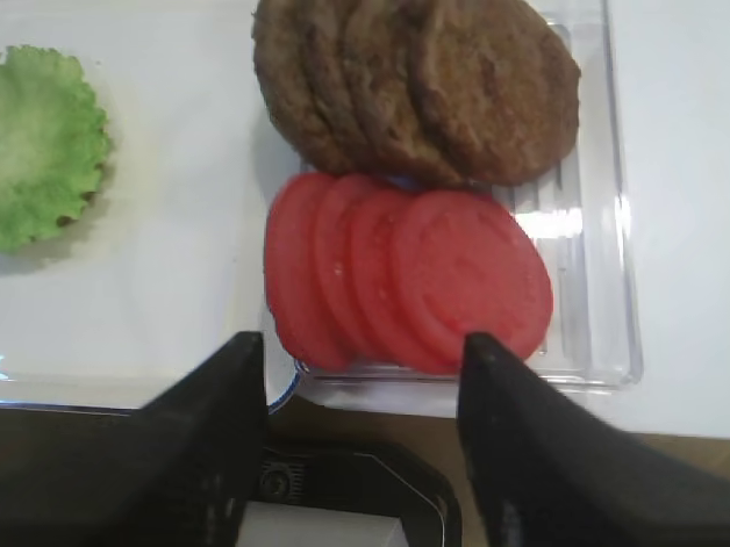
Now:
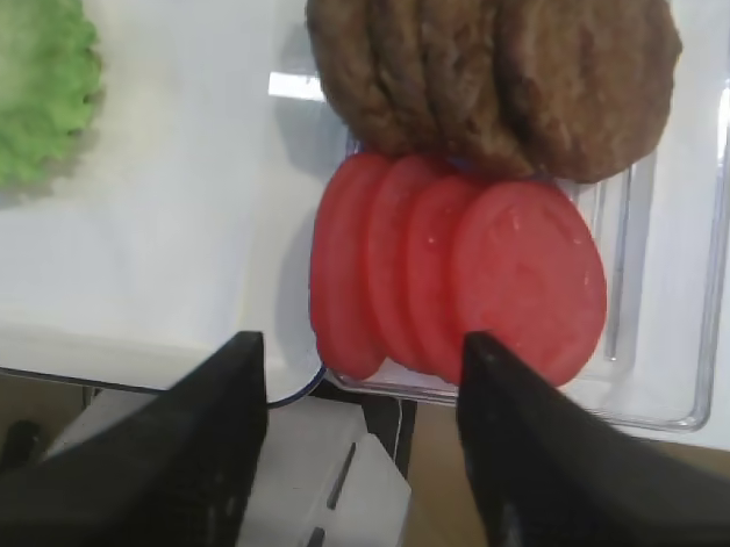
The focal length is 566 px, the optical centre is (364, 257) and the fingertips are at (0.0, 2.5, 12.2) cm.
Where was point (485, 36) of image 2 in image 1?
[397, 66]
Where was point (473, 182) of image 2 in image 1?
[411, 193]
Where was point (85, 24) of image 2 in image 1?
[96, 110]
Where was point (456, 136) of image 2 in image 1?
[382, 145]
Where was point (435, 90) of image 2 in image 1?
[360, 109]
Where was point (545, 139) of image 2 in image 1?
[458, 144]
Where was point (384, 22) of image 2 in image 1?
[313, 60]
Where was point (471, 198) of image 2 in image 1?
[407, 203]
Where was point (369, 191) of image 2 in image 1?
[314, 198]
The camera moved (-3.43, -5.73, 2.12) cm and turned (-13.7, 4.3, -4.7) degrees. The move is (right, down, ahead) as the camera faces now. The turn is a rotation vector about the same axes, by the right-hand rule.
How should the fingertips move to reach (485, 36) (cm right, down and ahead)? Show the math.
Same point in image 1: (397, 66)
Lens distortion: small
Without the rotation = (397, 66) rotated by (13.7, -4.3, 4.7) degrees = (379, -98)
Parallax in y = -98 - 36 = -134 px
Pixels from centre = -98 - 257 = -355 px
Depth = (focal length × move down - pixels from centre × move ahead) / parallax = (566 × (-5.73) - (-355) × 2.12) / (-134) = (-3243.18 - (-752.6)) / (-134) = -2490.58 / (-134) = 18.6 cm
Right of the camera = (x - centre x) × depth / focal length = (485 - 364) × 18.6 / 566 = 4.0 cm
Down from the camera = (y - centre y) × depth / focal length = (36 - 257) × 18.6 / 566 = -7.3 cm
Offset = (right, down, depth) - fingertips = (4.0, -7.3, 18.6) - (0.0, 2.5, 12.2) = (4.0, -9.8, 6.4) cm
If I closed now, would that point be between the fingertips? no
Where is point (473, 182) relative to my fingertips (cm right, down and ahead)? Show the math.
Same point in image 1: (411, 193)
Lens distortion: small
Without the rotation = (411, 193) rotated by (13.7, -4.3, 4.7) degrees = (381, 53)
Parallax in y = 53 - 182 = -129 px
Pixels from centre = 53 - 257 = -204 px
Depth = (focal length × move down - pixels from centre × move ahead) / parallax = (566 × (-5.73) - (-204) × 2.12) / (-129) = (-3243.18 - (-432.48)) / (-129) = -2810.7 / (-129) = 21.8 cm
Right of the camera = (x - centre x) × depth / focal length = (473 - 364) × 21.8 / 566 = 4.2 cm
Down from the camera = (y - centre y) × depth / focal length = (182 - 257) × 21.8 / 566 = -2.9 cm
Offset = (right, down, depth) - fingertips = (4.2, -2.9, 21.8) - (0.0, 2.5, 12.2) = (4.2, -5.4, 9.6) cm
If I closed now, would that point be between the fingertips? no
